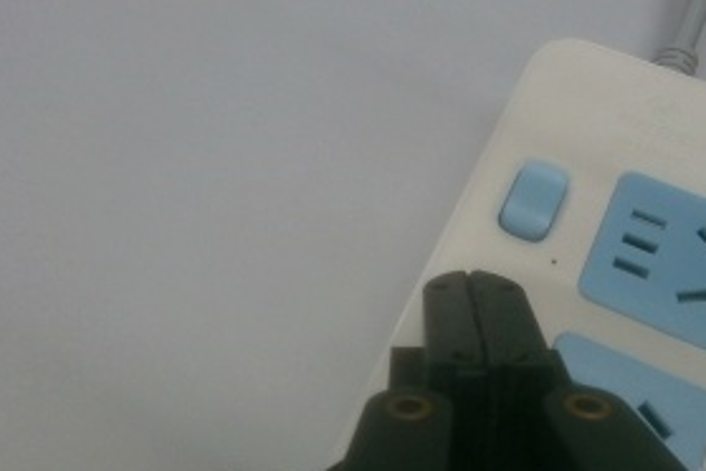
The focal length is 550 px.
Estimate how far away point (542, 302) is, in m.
0.120
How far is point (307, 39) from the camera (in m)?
0.184
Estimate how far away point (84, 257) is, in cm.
15.8
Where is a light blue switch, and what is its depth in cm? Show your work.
Location: (530, 208)
Edge pixels: (513, 190), (559, 211)
Size in pixels = sqrt((559 - 513)**2 + (211 - 190)**2) = 51 px
True size ~ 1.2 cm
Distance = focal length * true size / size in pixels = 550 * 1.2 / 51 = 12.9 cm
